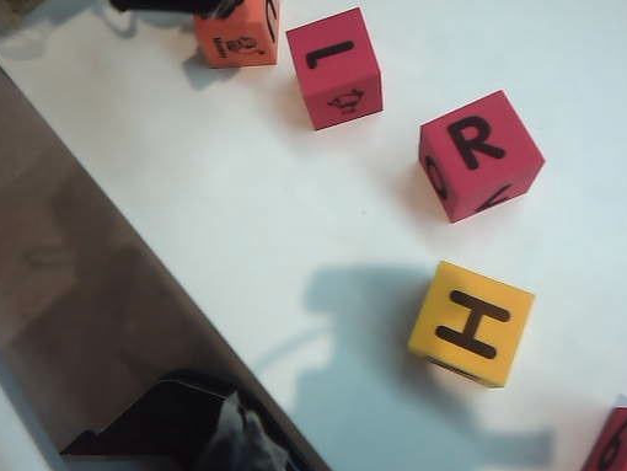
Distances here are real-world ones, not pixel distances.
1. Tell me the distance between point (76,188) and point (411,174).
About 112.2 centimetres apart.
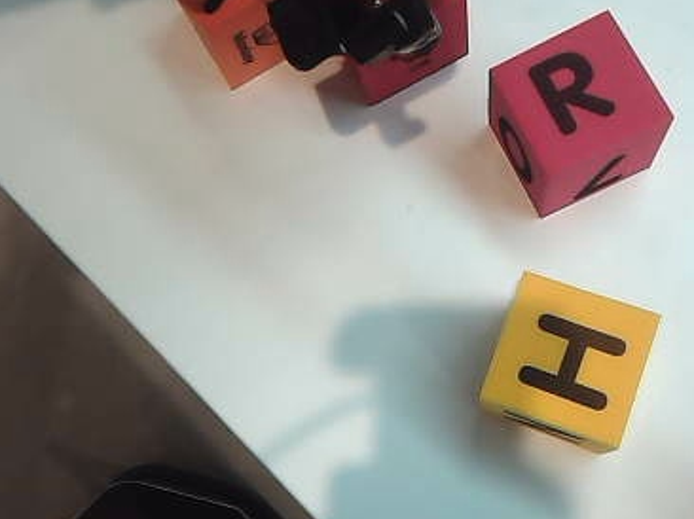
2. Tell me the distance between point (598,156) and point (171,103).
About 19.9 centimetres apart.
